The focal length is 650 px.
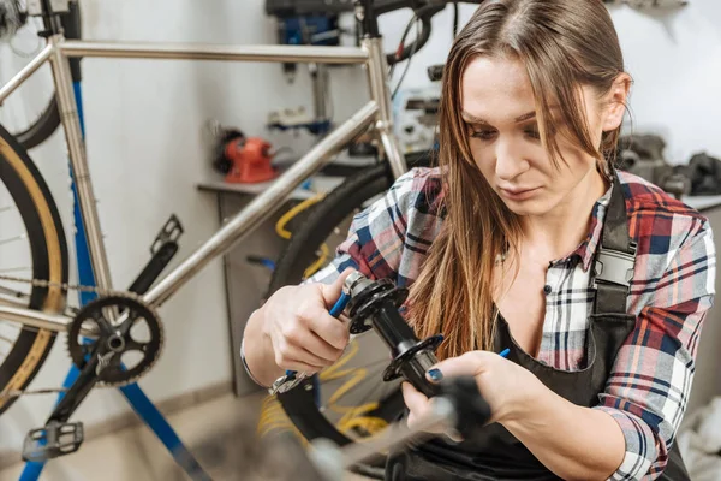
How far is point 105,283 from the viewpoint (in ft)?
4.00

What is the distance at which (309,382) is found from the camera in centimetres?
118

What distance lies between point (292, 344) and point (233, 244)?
707 mm

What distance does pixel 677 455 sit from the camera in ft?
2.54

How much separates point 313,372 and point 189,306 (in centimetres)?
127

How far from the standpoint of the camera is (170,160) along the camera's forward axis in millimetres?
1738

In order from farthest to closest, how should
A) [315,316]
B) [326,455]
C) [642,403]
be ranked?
[642,403] > [315,316] > [326,455]

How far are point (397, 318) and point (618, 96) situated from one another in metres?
0.39

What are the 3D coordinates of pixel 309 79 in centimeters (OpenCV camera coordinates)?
(-16, -49, 200)

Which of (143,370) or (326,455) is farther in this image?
(143,370)

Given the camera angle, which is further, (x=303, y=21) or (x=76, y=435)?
(x=303, y=21)

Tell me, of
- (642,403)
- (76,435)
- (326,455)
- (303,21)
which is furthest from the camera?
(303,21)

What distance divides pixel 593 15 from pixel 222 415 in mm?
506

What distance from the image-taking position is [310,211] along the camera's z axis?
1336 mm

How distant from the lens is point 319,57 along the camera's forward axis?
1.19 meters

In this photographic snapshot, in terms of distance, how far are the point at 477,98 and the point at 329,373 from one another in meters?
0.97

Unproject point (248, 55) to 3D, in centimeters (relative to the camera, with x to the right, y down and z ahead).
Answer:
(-20, -33, 119)

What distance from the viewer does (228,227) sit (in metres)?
1.24

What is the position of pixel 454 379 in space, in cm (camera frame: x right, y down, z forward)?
(6, 9, 41)

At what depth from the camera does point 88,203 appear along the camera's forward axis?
47.1 inches

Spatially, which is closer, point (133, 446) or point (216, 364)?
point (133, 446)

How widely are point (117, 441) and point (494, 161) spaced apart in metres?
1.20

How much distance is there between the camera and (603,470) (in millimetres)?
627
